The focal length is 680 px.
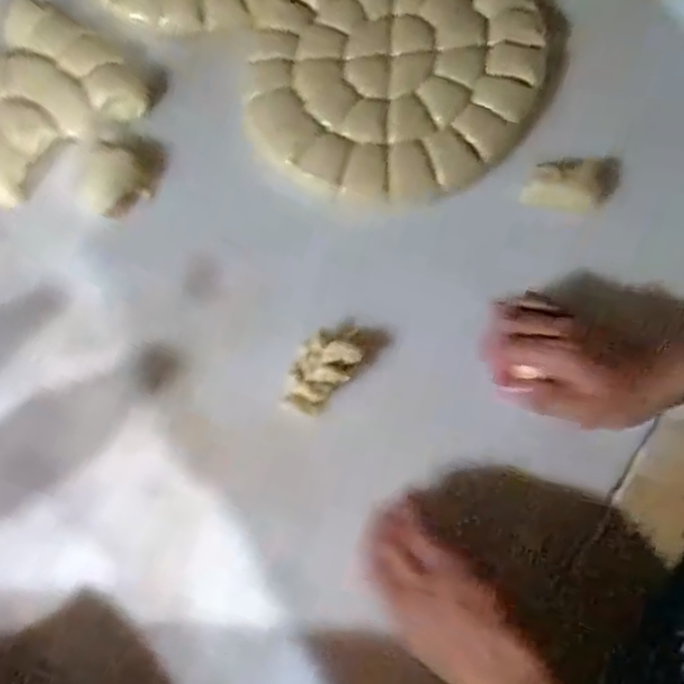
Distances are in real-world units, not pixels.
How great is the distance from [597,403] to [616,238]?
402 mm

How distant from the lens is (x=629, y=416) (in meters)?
0.495

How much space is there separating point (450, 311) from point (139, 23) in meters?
0.472

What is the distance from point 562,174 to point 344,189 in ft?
0.599

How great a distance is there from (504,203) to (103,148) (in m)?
0.424

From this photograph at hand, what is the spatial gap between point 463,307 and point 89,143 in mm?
479

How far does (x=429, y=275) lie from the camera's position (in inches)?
33.33

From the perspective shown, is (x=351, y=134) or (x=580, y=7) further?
(x=580, y=7)

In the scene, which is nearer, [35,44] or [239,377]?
[239,377]

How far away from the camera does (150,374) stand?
0.562m

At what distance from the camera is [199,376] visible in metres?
0.574

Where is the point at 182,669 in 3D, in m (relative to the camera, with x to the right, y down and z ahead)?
(-0.115, 0.236, 0.481)

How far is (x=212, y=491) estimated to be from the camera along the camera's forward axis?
0.512 metres

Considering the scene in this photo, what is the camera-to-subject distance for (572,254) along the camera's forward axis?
872 mm

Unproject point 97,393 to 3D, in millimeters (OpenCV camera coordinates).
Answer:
(-194, 42, 543)

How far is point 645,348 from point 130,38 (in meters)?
0.538

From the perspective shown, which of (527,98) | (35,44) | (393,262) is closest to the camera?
(527,98)

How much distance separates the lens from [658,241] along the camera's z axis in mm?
819

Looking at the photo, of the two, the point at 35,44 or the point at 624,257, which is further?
the point at 624,257

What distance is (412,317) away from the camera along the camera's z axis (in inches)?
34.81

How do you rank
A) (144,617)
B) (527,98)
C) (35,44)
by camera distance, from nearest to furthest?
1. (144,617)
2. (527,98)
3. (35,44)

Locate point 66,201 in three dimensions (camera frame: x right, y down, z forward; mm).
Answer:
(-233, -118, 587)

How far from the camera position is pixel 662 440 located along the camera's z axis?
527mm
